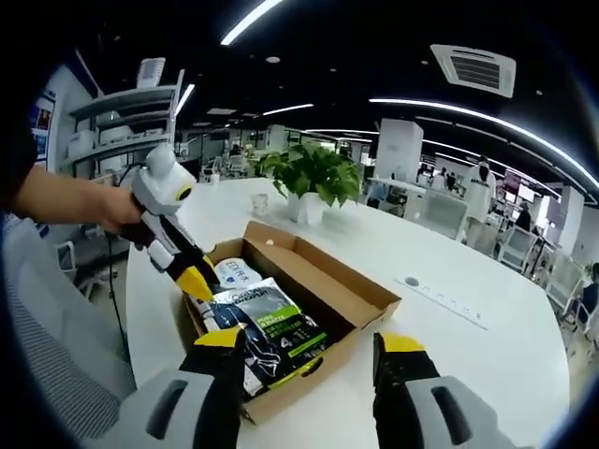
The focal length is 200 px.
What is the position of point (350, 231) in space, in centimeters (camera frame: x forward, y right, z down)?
(73.9, 16.2, -3.1)

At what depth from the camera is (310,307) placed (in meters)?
0.263

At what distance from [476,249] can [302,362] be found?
2994mm

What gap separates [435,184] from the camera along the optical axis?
172.51 inches

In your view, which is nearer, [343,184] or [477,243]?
[343,184]

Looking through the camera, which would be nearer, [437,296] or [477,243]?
[437,296]

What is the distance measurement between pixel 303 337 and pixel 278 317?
0.144ft

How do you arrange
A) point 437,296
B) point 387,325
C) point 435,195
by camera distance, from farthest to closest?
point 435,195, point 437,296, point 387,325

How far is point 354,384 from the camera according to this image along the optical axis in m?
0.212

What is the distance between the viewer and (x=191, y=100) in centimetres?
364.4

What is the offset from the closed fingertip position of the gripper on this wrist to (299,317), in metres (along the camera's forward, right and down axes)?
(0.129, -0.022, 0.051)

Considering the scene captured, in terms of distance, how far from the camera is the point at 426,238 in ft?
2.513

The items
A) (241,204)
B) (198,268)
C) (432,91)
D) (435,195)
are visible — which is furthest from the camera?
(432,91)

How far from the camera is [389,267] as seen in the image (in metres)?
0.518

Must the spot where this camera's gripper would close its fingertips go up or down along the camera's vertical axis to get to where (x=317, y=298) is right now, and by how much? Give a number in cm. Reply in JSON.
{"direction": "down", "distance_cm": 2.2}

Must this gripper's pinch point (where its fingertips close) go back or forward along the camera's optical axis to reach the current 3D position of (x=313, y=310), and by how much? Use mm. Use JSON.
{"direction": "forward", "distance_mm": 131}

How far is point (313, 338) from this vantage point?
22.6 centimetres

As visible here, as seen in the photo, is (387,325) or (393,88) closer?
(387,325)

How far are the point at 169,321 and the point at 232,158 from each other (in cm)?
574.9

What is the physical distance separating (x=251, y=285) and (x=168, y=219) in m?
0.160

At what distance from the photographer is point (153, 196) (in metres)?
0.173

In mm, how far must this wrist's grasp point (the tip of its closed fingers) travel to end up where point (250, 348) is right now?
117

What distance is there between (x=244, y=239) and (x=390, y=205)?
4.144 meters

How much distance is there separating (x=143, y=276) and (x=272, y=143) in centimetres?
642.6

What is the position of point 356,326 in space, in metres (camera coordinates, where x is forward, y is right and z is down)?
(0.209, 0.056, 0.101)

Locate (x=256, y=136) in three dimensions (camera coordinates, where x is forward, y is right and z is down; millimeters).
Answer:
(5848, -1714, -3497)

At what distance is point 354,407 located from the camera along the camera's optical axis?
0.179 meters
